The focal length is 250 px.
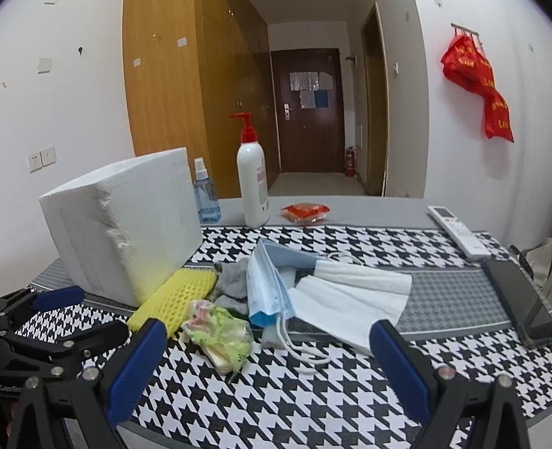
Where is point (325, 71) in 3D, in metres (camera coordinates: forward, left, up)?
(3.174, -0.755, 2.349)

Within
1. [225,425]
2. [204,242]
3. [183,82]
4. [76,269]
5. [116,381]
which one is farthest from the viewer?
[183,82]

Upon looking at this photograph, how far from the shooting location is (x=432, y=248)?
1.076ft

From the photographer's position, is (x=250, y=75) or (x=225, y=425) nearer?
(x=225, y=425)

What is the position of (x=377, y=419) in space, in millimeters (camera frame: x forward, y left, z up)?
(127, -77, -139)

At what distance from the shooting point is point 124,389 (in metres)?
0.057

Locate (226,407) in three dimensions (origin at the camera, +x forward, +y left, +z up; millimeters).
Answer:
(149, 37, -139)

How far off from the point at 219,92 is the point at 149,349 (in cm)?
179.1

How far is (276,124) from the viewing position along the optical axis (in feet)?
12.020

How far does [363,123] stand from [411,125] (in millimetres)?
1624

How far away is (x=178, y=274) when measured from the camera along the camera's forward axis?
298 millimetres

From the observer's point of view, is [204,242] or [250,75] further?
[250,75]

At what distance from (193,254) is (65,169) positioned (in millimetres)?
1185

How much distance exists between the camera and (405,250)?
1.091ft

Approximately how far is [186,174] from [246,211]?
0.126 meters

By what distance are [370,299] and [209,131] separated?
1456 millimetres

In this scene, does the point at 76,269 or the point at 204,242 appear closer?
the point at 76,269

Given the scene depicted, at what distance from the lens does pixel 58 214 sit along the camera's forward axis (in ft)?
0.725

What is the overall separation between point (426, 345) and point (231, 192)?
175.9 cm

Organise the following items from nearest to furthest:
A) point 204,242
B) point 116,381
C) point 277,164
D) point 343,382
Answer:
point 116,381 < point 343,382 < point 204,242 < point 277,164

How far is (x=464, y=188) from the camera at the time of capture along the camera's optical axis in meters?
1.126

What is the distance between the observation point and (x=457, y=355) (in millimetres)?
159

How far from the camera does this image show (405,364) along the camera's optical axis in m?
0.068
